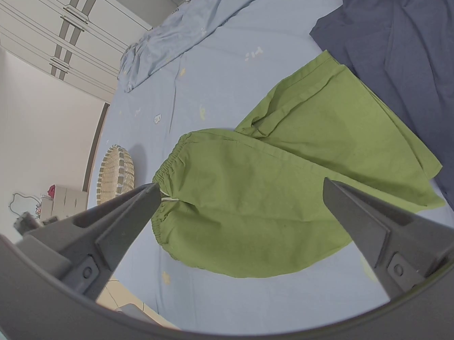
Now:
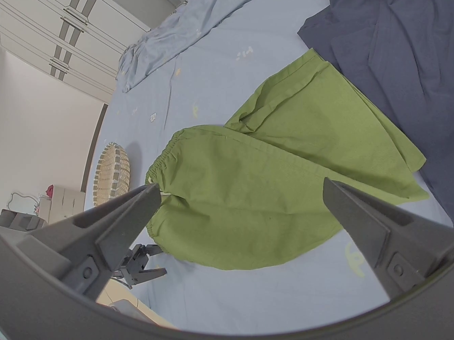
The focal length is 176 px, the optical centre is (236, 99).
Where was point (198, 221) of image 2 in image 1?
[209, 228]
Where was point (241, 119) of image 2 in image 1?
[253, 124]
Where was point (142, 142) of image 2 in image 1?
[146, 144]
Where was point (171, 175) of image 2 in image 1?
[179, 181]
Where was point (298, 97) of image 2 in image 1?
[312, 101]
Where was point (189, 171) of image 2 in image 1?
[199, 176]
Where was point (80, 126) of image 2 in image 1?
[81, 126]
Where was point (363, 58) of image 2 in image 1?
[379, 62]
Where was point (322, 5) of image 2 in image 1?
[334, 6]
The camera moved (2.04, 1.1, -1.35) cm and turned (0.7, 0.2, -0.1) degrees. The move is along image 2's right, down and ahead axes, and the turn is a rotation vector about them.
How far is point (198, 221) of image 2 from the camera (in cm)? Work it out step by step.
Match in image 1: (209, 228)
Lens distortion: too large to triangulate
Estimated depth ~ 29.4 cm
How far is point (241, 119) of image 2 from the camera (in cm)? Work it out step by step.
Match in image 1: (253, 124)
Lens distortion: small
With the camera's turn undone = (253, 124) rotated by (-0.7, -0.2, 0.1) degrees = (252, 126)
Parallax in x = 252 - 241 = 11 px
Pixels from centre = 252 - 236 = 16 px
Depth = (focal length * move right - pixels from centre * move ahead) / parallax = (176 * 2.04 - 16 * (-1.35)) / 11 = (359.04 - (-21.6)) / 11 = 380.64 / 11 = 34.6 cm
